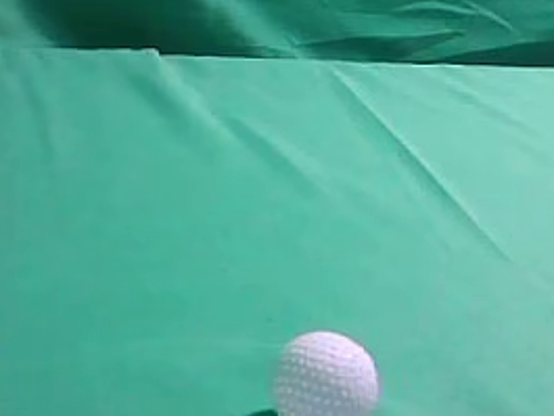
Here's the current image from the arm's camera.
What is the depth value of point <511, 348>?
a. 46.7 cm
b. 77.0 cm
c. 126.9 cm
a
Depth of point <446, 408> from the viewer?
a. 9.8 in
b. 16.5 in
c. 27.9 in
b
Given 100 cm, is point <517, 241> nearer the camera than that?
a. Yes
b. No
a
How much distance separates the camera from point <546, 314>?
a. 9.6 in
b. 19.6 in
b
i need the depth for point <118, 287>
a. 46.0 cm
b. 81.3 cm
a
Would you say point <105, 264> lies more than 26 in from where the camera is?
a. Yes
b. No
b
